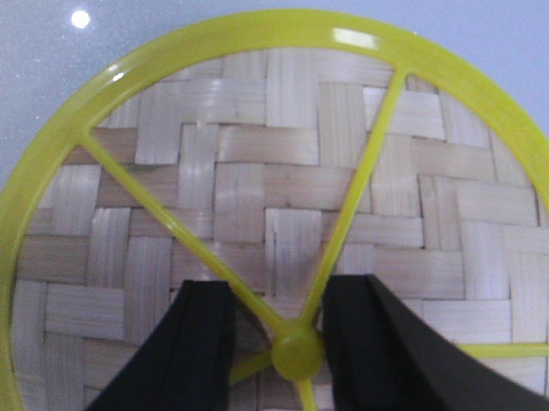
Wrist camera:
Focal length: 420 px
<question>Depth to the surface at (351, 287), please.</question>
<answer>10.8 cm</answer>
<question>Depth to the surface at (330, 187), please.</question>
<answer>13.4 cm</answer>
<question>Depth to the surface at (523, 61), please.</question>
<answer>17.3 cm</answer>
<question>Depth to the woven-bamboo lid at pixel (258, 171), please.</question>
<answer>13.6 cm</answer>
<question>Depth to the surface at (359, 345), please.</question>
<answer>8.8 cm</answer>
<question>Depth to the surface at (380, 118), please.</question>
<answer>14.1 cm</answer>
